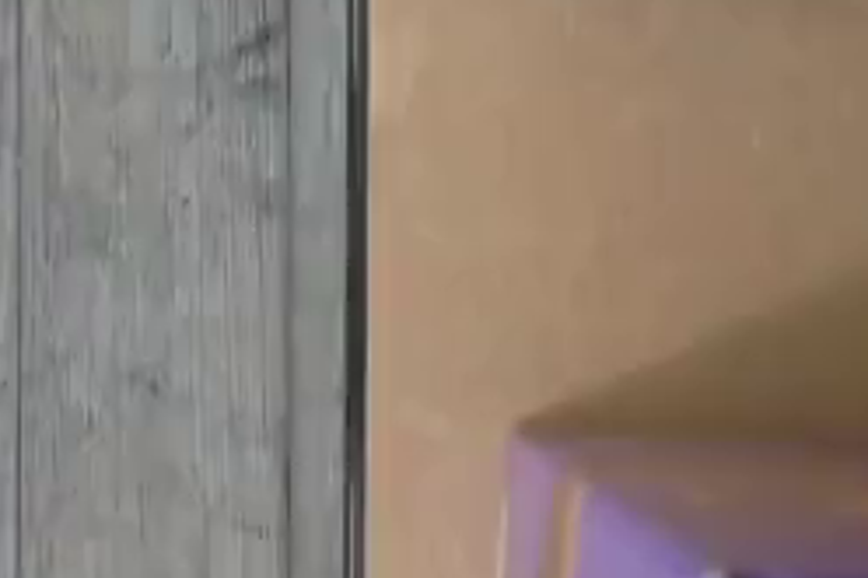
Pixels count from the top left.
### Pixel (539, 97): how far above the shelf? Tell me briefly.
Its height is 0.0 cm.

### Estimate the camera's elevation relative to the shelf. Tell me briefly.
It's 29.9 cm up.

